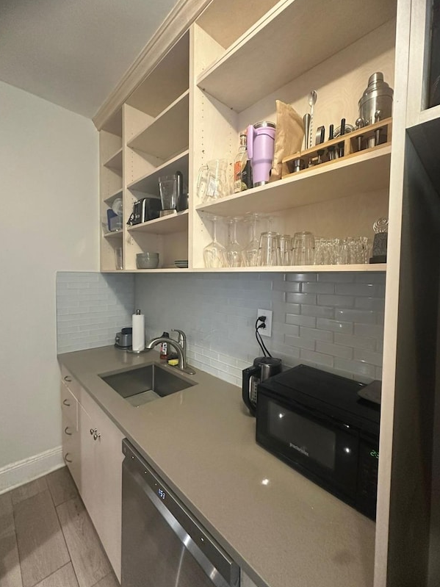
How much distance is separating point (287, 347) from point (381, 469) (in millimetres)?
722

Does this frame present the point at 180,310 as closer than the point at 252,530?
No

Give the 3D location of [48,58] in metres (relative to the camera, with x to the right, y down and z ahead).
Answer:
(-0.94, -1.29, 1.32)

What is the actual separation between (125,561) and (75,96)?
101 inches

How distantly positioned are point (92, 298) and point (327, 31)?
2.09 m

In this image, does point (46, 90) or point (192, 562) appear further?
point (46, 90)

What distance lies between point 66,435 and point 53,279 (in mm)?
1134

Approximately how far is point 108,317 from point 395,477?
2.13 metres

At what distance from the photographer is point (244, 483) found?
77 cm

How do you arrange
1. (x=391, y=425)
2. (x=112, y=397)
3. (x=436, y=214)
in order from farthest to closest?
(x=112, y=397)
(x=436, y=214)
(x=391, y=425)

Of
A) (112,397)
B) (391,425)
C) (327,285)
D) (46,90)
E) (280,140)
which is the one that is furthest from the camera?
(46,90)

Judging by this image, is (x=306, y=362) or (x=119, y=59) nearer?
(x=306, y=362)

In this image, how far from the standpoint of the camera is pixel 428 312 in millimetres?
577

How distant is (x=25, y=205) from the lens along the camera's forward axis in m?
1.67

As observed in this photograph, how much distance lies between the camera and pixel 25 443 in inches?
69.6

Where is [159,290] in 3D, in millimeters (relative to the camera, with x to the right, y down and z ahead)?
(-495, -27, 2002)

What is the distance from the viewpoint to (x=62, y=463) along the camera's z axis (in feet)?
6.33

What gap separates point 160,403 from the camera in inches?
47.7

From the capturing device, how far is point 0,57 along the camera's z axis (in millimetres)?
1321

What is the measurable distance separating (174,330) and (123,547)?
105 centimetres

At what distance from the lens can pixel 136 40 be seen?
3.97ft

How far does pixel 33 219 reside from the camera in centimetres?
171

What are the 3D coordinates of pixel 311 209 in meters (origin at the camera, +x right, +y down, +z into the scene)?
(0.36, -0.34, 0.99)
